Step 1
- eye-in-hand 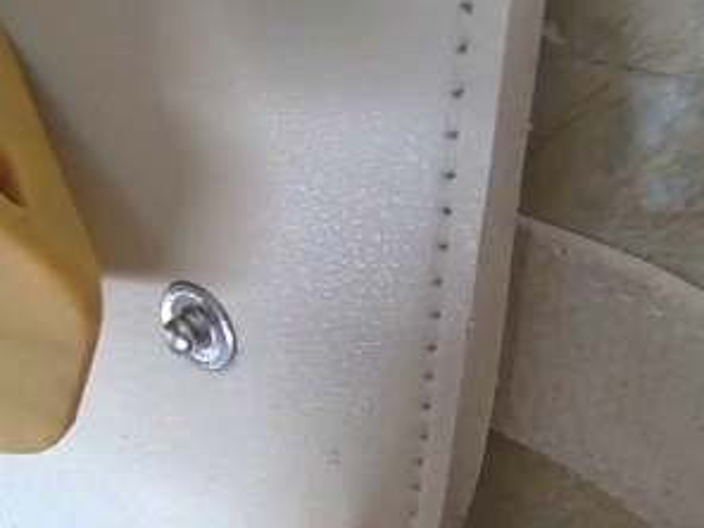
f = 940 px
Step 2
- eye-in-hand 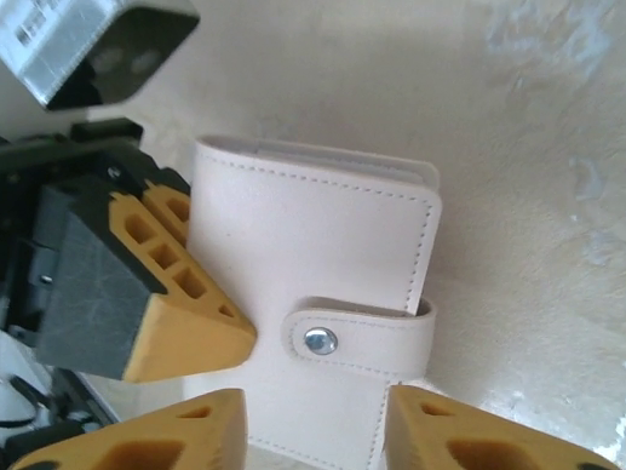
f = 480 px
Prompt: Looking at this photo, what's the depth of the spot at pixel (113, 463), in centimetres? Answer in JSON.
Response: {"result_cm": 7.0}

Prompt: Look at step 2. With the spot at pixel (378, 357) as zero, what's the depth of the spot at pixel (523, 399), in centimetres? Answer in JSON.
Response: {"result_cm": 2.7}

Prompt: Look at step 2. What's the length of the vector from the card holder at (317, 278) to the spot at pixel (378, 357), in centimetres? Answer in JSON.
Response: {"result_cm": 2.9}

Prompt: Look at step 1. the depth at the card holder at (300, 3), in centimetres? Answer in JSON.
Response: {"result_cm": 7.4}

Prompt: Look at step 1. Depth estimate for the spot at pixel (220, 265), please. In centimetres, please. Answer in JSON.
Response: {"result_cm": 9.1}

